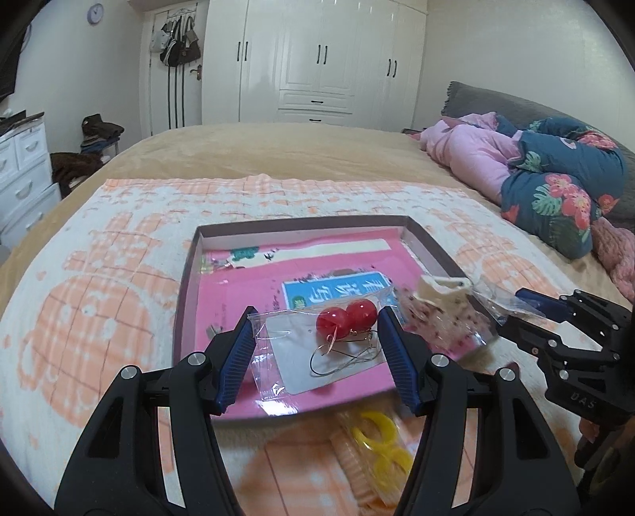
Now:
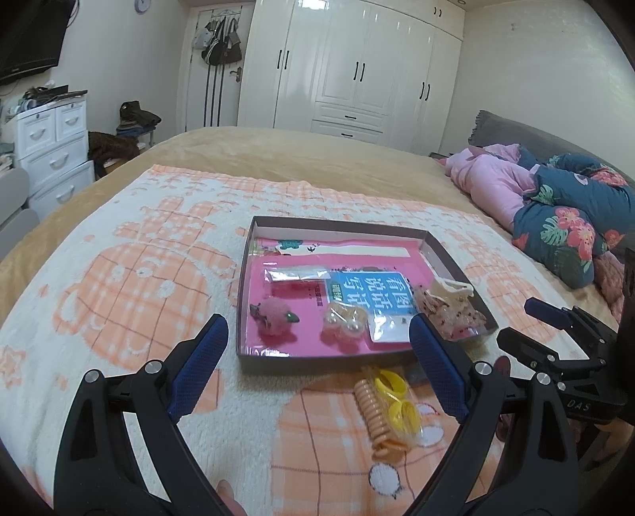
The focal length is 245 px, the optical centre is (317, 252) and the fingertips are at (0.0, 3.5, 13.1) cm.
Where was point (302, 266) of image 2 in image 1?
[258, 280]
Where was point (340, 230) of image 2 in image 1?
[302, 228]
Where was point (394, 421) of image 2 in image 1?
[381, 484]
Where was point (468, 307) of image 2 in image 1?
[467, 308]
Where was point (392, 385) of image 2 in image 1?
[379, 428]
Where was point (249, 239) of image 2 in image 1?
[192, 255]
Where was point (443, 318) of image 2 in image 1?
[437, 329]
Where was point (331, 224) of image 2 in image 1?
[292, 222]
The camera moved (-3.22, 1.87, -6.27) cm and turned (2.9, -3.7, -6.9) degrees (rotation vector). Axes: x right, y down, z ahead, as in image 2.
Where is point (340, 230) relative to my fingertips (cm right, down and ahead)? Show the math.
Same point in image 1: (302, 228)
Lens distortion: small
Without the rotation = (302, 228) rotated by (-2.9, 3.7, 6.9) degrees = (320, 240)
Disparity in x = 320 - 340 = -20 px
Pixels from centre = 320 - 317 = 3 px
Depth = (focal length * move right - pixels from centre * move ahead) / disparity = (245 * (-3.22) - 3 * (-6.27)) / (-20) = (-788.9 - (-18.81)) / (-20) = -770.09 / (-20) = 38.5 cm
Right of the camera: about 3.7 cm
Down from the camera: about -3.6 cm
Offset = (right, down, depth) - fingertips = (3.7, -3.6, 38.5) - (0.0, 3.5, 13.1) = (3.7, -7.1, 25.4) cm
Between the fingers? no
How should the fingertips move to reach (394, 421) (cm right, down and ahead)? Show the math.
Same point in image 1: (381, 484)
Lens distortion: too large to triangulate
Depth by eye: about 15.1 cm
Right of the camera: about 6.1 cm
Down from the camera: about 13.2 cm
Offset = (right, down, depth) - fingertips = (6.1, 13.2, 15.1) - (0.0, 3.5, 13.1) = (6.1, 9.7, 2.0) cm
Between the fingers? no
